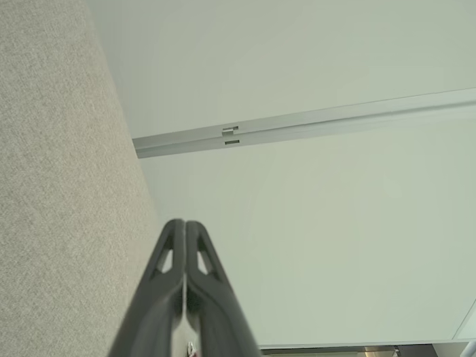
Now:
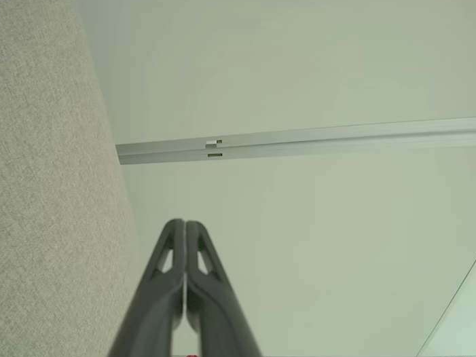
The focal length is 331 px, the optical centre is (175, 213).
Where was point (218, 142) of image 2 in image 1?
[235, 128]
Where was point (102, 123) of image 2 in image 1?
[116, 113]
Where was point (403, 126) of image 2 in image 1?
[428, 99]
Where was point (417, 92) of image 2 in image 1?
[441, 62]
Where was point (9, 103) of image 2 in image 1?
[23, 95]
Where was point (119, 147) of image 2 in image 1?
[138, 140]
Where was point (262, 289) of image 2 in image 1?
[287, 276]
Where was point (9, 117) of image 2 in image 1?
[24, 108]
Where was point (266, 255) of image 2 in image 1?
[290, 241]
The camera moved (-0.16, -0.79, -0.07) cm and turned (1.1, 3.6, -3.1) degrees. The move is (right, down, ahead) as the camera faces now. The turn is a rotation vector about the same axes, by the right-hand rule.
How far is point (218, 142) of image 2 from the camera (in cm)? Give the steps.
In image 1: (235, 128)
Lens distortion: small
Without the rotation = (235, 128) rotated by (-1.1, -3.6, 3.1) degrees = (218, 138)
Parallax in y = 138 - 142 = -4 px, too small to triangulate
Depth ≈ 75.1 cm
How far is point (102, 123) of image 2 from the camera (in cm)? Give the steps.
In image 1: (116, 113)
Lens distortion: small
Without the rotation = (116, 113) rotated by (-1.1, -3.6, 3.1) degrees = (100, 115)
Parallax in y = 115 - 123 = -8 px, too small to triangulate
Depth ≈ 34.9 cm
